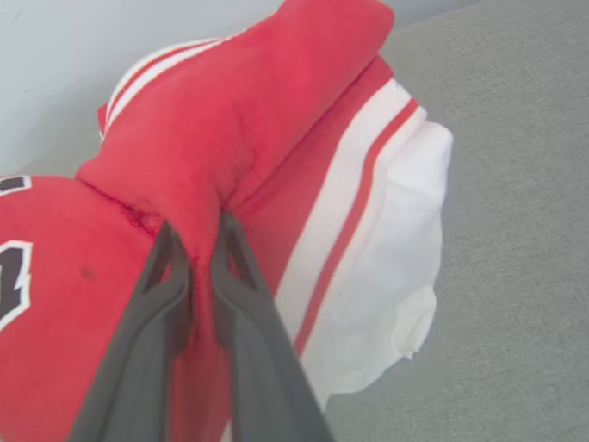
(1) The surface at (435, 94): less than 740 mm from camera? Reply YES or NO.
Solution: YES.
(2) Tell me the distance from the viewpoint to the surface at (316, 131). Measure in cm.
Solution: Roughly 12.2 cm.
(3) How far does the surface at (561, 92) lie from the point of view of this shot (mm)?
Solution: Estimated at 379 mm.
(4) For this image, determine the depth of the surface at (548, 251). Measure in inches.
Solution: Close to 13.2 in.
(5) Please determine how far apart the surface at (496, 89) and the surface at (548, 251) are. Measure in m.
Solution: Roughly 0.144 m.
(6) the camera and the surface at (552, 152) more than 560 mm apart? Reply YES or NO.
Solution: NO.
